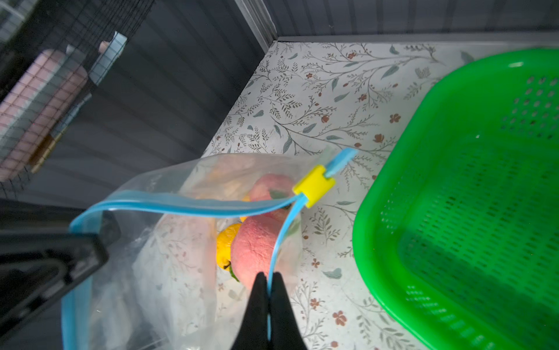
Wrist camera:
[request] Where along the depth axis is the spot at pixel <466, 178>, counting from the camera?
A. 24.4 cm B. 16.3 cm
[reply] A
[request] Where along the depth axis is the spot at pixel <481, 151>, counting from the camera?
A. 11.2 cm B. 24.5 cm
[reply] B
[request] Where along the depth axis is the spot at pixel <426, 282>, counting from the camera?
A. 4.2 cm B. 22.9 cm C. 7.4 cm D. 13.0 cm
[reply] B
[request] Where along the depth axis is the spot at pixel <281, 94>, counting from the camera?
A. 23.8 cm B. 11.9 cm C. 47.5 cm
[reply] C
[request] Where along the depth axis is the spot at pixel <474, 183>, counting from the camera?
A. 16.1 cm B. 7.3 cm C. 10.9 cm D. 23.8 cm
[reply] D
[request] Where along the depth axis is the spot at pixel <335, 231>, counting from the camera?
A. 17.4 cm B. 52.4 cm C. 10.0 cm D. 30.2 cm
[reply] D
